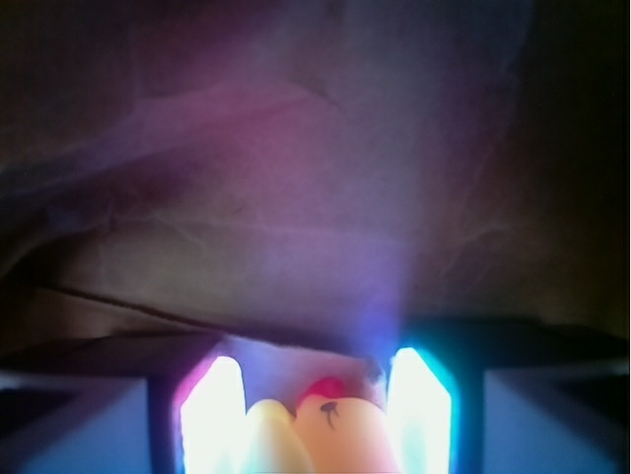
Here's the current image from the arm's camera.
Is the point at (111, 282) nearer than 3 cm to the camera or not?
no
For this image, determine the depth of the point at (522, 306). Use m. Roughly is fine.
Roughly 0.07 m.
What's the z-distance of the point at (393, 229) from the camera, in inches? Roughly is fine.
Maybe 3 in.
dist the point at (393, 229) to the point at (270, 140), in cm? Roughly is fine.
My estimate is 3 cm.
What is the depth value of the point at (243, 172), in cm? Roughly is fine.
7 cm or so.
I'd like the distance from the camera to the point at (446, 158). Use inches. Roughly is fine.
Its depth is about 3 in.
